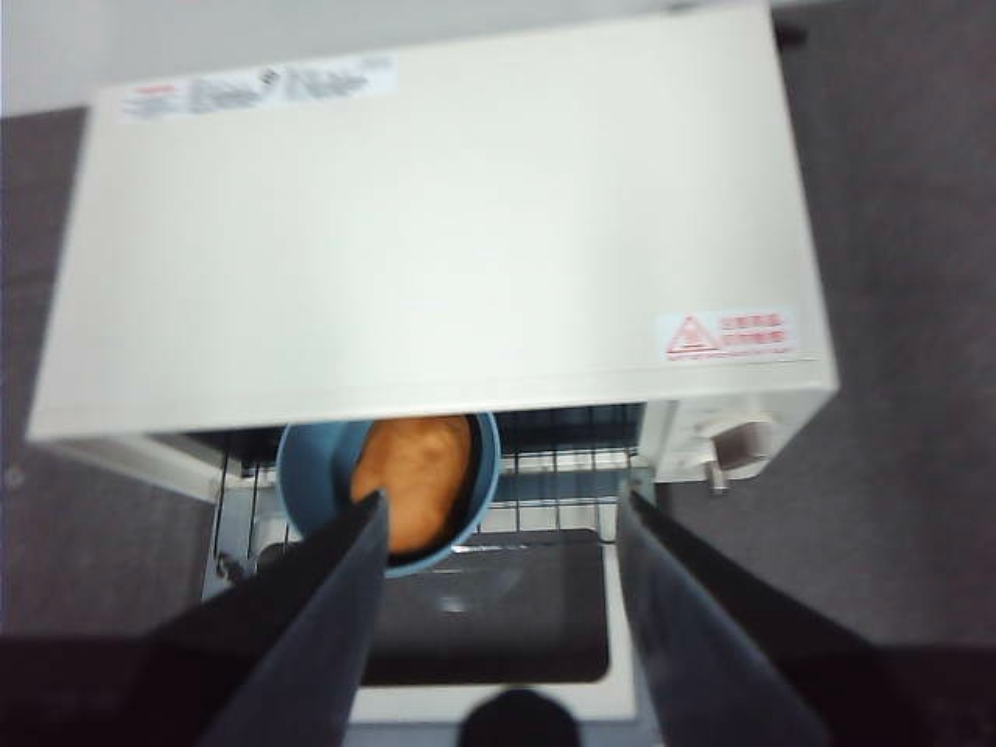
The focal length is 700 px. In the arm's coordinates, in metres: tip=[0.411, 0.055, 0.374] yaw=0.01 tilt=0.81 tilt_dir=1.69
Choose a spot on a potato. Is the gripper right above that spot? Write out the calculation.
Potato: at (414, 475)
Going straight down, the gripper lands at: (563, 643)
Gap right in the image ≈ -0.070 m
Gap up in the image ≈ 0.071 m
Image right, in the arm's axes = (cos(yaw), sin(yaw)) = (cos(0.01), sin(0.01)) = (1.000, 0.010)
Image up, in the arm's axes = (-sin(yaw), cos(yaw)) = (-0.010, 1.000)
Move = gap right × image right + gap up × image up = -0.070 × (1.000, 0.010) + 0.071 × (-0.010, 1.000) = (-0.071, 0.070) m
New position = tip + move = (0.411, 0.055) + (-0.071, 0.070) = (0.340, 0.125) m
Distance to move = √((-0.071)² + 0.070²) = 0.100 m
Lined up (within 0.02 m)? 0.100 ≥ 0.02, so no
